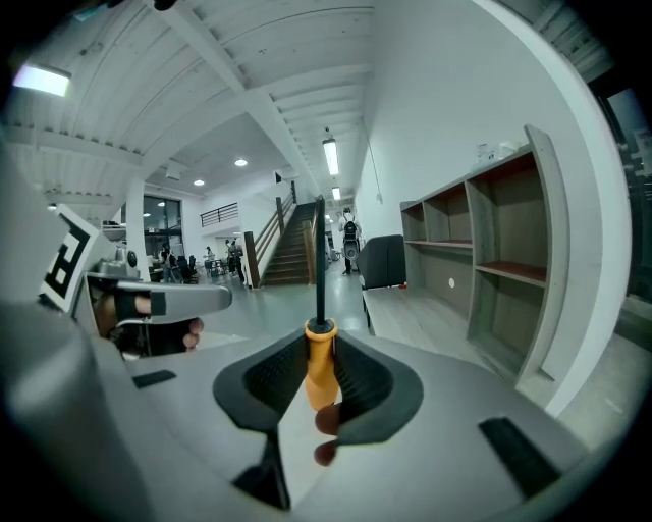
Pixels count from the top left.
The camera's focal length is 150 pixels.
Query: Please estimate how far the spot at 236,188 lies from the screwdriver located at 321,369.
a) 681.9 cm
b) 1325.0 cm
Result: a)
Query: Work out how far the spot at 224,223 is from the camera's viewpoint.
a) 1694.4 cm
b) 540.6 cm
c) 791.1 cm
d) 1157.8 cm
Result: b)
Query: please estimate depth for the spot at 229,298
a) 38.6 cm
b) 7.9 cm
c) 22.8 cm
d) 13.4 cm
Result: d)
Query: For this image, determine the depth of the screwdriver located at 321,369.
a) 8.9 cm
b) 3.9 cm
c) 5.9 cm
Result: a)
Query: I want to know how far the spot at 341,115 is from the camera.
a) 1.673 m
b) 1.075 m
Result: a)
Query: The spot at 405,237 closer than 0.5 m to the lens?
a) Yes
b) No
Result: b)
